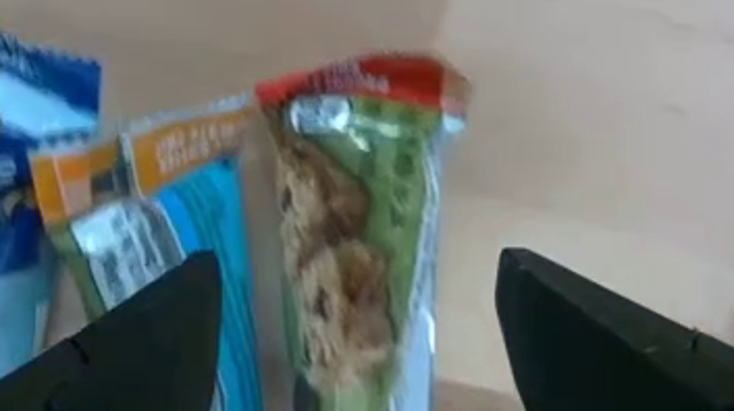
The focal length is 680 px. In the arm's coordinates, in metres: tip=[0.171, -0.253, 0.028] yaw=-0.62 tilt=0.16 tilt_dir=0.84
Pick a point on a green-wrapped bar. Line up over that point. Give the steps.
Green-wrapped bar: pixel (367, 196)
Where the gripper would land: (366, 252)
Gap right in the image ≈ 0.000 m
Gap up in the image ≈ 0.010 m
Image right, in the arm's axes = (cos(yaw), sin(yaw)) = (cos(-0.62), sin(-0.62)) = (0.814, -0.581)
Image up, in the arm's axes = (-sin(yaw), cos(yaw)) = (0.581, 0.814)
Move = gap right × image right + gap up × image up = 0.000 × (0.814, -0.581) + 0.010 × (0.581, 0.814) = (0.006, 0.008) m
New position = tip + move = (0.171, -0.253) + (0.006, 0.008) = (0.177, -0.245) m
Length of the move = √(0.006² + 0.008²) = 0.010 m
Already lined up (within 0.02 m)? 0.010 < 0.02, so yes
